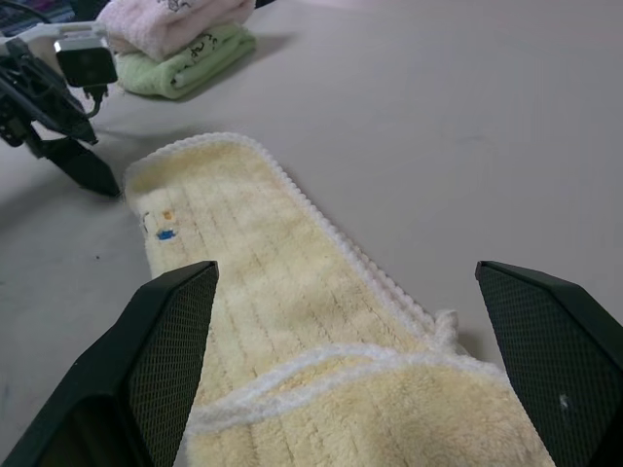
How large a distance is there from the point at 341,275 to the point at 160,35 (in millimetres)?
364

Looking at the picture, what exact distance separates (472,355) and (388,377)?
0.120ft

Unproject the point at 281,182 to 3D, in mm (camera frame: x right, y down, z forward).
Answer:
(-17, -37, 276)

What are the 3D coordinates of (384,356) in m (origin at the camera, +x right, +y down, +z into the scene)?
(0.033, 0.052, 0.163)

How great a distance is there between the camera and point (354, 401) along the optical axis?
0.494ft

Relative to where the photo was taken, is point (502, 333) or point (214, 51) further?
point (214, 51)

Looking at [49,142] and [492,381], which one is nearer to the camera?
[492,381]

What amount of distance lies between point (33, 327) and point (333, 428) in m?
0.20

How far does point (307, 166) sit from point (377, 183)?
0.196 feet

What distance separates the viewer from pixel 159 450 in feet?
0.21

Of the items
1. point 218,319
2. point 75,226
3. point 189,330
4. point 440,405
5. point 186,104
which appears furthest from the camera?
point 186,104

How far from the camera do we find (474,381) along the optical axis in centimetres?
14.4

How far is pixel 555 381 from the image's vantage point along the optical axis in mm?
71

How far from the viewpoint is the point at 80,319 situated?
0.23 meters

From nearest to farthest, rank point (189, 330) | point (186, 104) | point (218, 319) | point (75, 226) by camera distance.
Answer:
point (189, 330)
point (218, 319)
point (75, 226)
point (186, 104)

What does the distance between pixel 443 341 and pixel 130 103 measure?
0.45 m

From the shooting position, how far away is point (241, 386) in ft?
0.56

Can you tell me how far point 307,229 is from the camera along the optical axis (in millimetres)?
235

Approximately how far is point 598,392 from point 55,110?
347 mm

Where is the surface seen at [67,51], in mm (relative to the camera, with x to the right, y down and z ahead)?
(-186, -143, 298)

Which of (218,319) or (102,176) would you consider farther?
(102,176)

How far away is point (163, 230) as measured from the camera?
0.26m

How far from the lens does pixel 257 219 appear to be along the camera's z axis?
0.25 m
